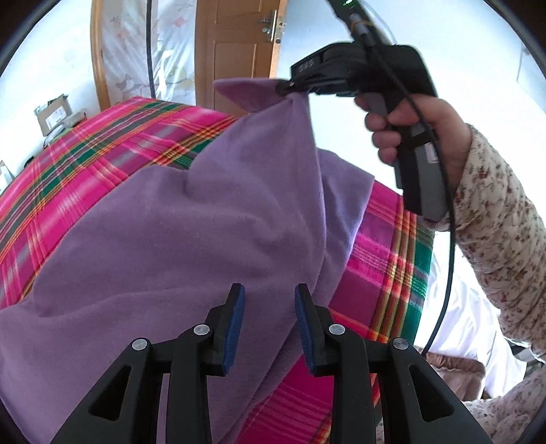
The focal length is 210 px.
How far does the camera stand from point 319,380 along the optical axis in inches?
4.19

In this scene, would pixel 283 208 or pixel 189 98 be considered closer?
pixel 283 208

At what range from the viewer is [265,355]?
0.362 feet

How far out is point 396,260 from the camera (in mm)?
168

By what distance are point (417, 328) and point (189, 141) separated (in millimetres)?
327

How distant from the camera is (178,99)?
143.4 cm

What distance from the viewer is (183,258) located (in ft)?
0.452

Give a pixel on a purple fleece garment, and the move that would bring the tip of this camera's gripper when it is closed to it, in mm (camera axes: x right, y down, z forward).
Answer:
(177, 239), offset (-67, -31, 8)

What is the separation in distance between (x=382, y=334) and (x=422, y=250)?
0.109 metres

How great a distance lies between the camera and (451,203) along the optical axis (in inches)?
4.33

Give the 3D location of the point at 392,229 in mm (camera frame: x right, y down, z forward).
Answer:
(123, -6, 191)

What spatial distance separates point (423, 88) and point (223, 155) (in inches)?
7.10

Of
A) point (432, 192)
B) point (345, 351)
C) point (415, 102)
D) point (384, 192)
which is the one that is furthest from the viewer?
point (384, 192)

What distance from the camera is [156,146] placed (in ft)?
0.775

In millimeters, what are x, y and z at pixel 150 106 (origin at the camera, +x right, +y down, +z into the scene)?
(-267, -280, 341)

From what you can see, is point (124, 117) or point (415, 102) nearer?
point (415, 102)

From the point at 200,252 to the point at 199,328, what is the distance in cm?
7.1

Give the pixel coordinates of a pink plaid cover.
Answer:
(85, 161)

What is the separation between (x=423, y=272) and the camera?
16.4 cm
